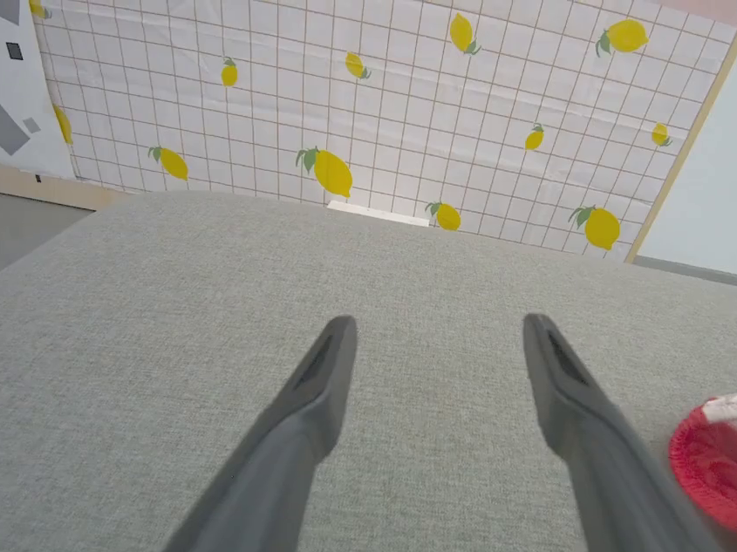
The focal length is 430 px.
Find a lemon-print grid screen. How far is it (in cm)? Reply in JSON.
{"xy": [389, 105], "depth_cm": 81.5}
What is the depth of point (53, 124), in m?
0.866
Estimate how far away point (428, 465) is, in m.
0.204
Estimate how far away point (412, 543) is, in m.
0.175
